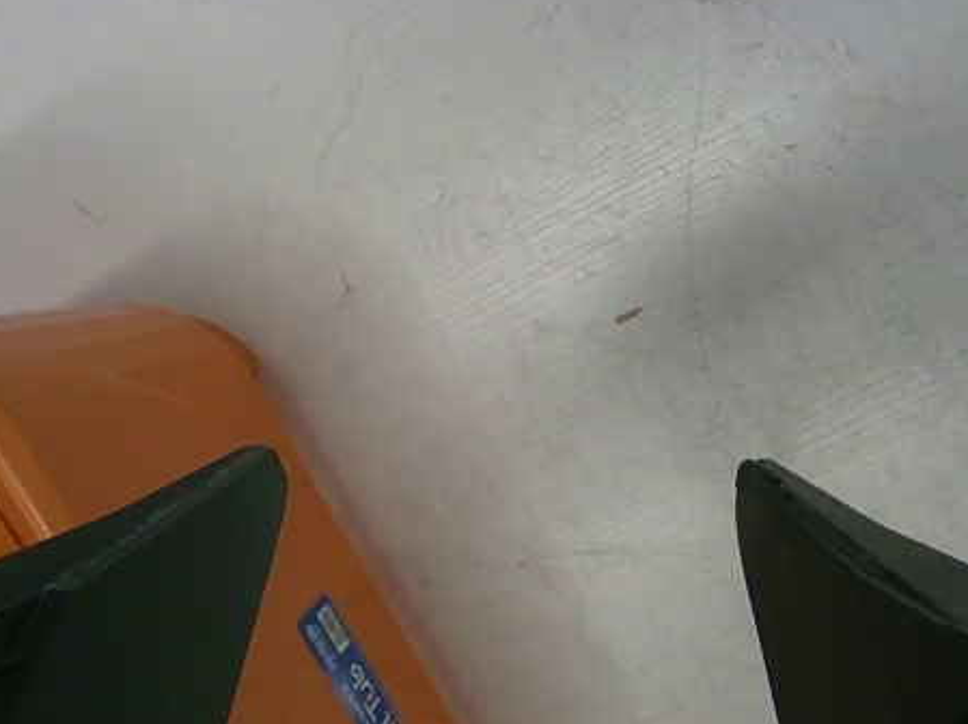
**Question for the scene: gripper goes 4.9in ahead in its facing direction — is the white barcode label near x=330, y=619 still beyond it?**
no

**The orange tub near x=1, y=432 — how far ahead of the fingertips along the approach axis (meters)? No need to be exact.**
~0.05m

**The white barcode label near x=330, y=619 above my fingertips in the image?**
no

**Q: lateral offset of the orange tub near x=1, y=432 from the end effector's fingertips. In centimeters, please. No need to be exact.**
14cm left

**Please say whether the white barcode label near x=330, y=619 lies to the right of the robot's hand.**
no

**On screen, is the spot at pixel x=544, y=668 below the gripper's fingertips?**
yes

